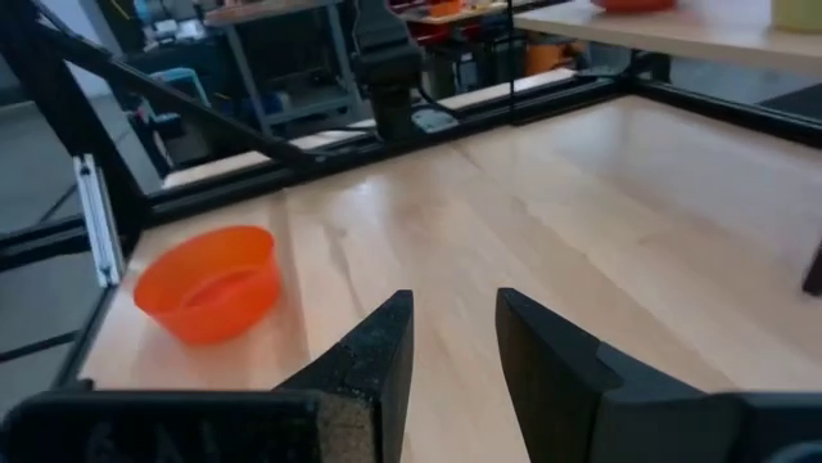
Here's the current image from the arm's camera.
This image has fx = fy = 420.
the orange bowl located at (207, 290) z-depth ... 15.0 inches.
the orange bowl located at (207, 290) physical width ... 4.1 inches.
